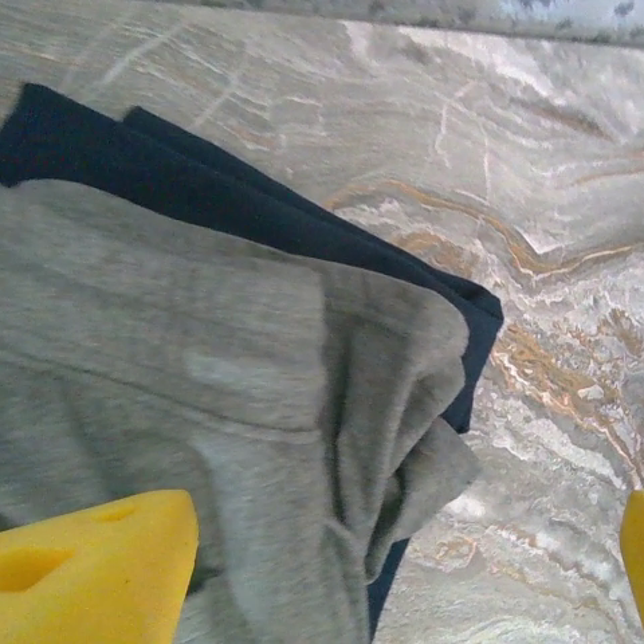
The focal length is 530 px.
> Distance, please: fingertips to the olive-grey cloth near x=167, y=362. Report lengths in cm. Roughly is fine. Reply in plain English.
11 cm in a straight line.
